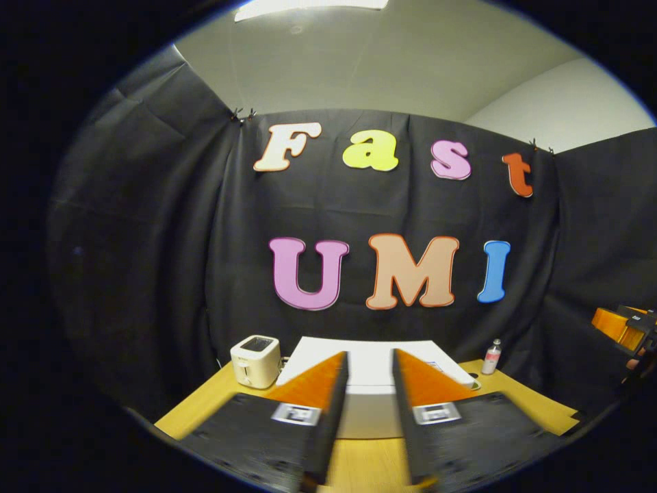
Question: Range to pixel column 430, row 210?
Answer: ~769 mm

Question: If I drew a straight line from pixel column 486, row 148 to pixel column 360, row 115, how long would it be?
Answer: ~673 mm

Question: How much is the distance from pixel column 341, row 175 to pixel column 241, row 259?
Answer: ~560 mm

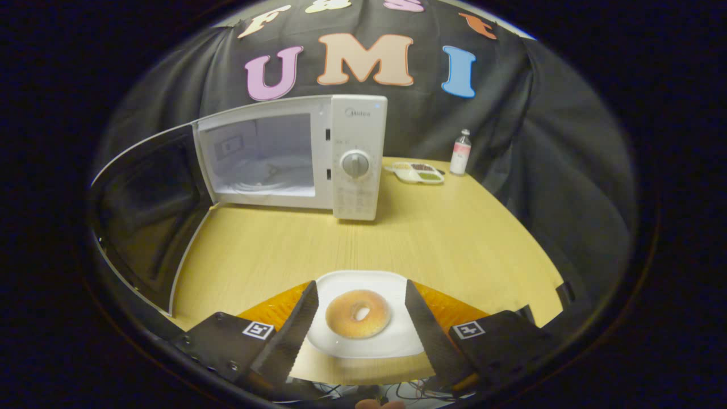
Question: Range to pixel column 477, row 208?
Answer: ~425 mm

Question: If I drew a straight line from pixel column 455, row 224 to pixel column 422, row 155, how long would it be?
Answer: ~486 mm

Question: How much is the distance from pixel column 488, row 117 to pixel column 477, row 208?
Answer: ~566 mm

